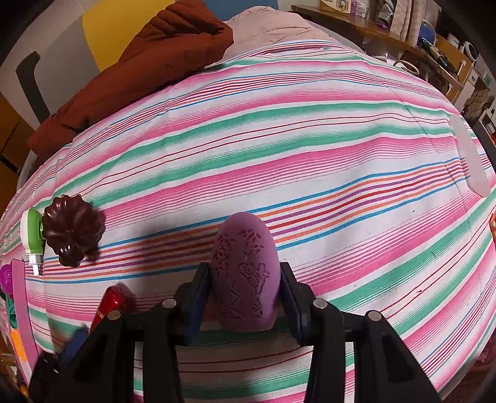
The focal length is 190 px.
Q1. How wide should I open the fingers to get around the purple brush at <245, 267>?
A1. ~1.4 inches

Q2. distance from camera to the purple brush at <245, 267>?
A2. ~3.7 inches

